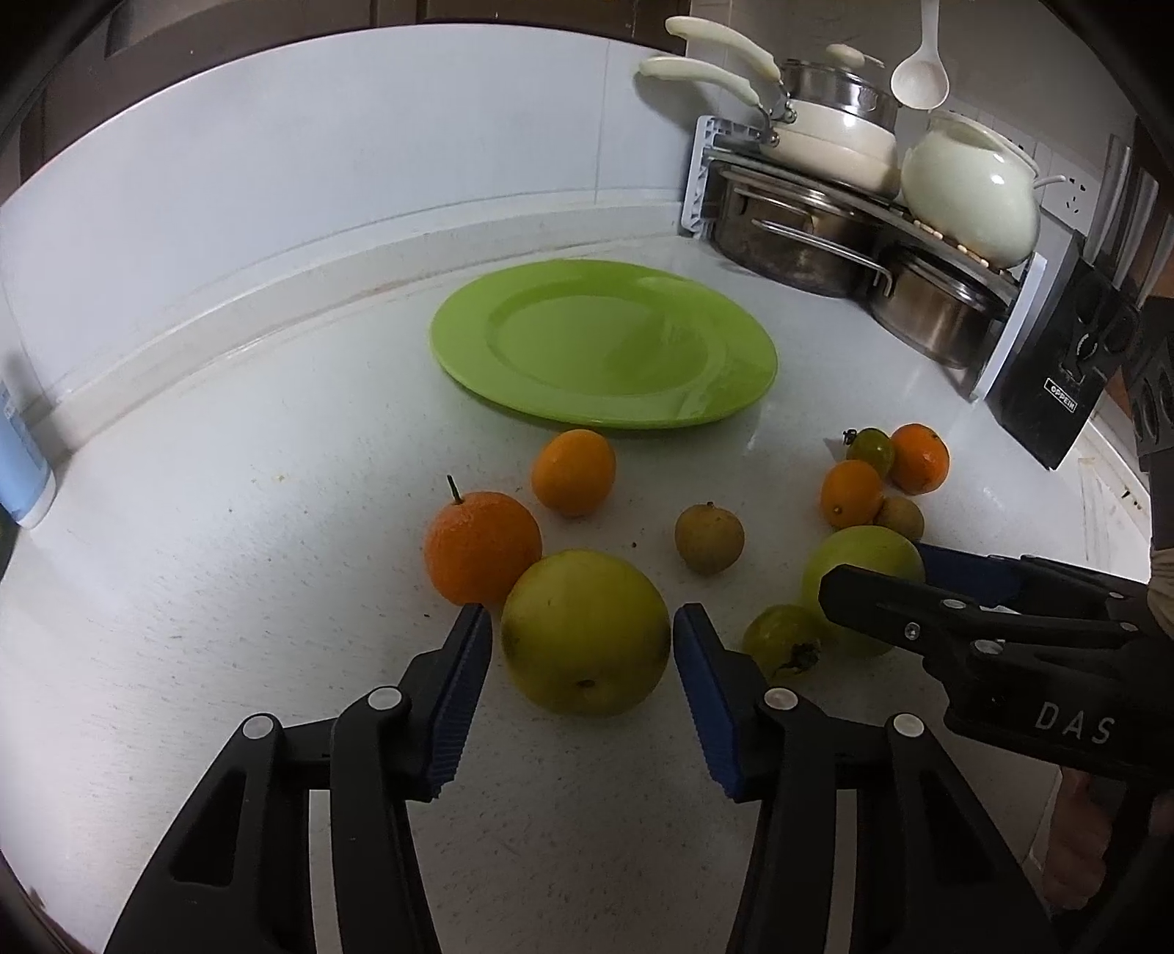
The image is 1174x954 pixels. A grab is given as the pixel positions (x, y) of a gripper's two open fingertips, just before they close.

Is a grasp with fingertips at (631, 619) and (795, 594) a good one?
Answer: No

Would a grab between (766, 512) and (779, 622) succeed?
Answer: No

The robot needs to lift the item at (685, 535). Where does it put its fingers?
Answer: [[648, 524], [758, 576]]

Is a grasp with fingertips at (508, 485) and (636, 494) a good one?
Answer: Yes

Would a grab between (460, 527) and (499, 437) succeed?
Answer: No

